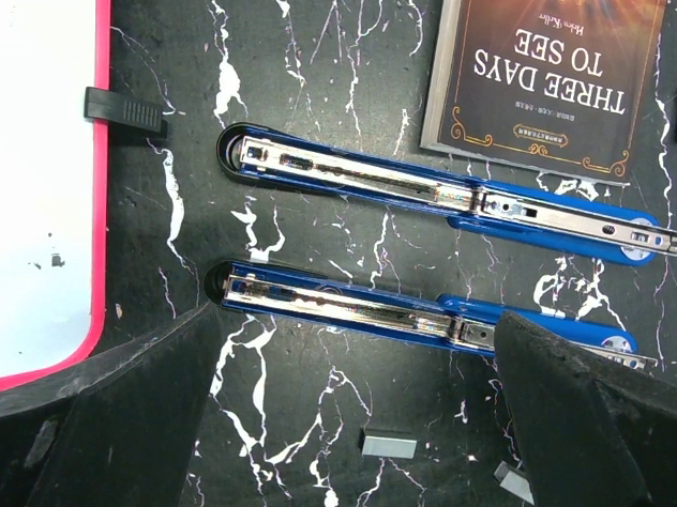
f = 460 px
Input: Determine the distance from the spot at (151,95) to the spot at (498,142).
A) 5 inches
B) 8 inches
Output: B
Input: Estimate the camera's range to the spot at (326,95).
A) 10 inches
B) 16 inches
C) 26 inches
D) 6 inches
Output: A
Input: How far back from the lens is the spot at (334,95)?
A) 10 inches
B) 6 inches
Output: A
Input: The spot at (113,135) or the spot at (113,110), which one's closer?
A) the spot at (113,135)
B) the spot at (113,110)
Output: B
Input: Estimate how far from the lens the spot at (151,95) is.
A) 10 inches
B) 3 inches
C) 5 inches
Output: A
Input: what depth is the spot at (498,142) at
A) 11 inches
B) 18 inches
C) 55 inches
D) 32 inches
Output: A
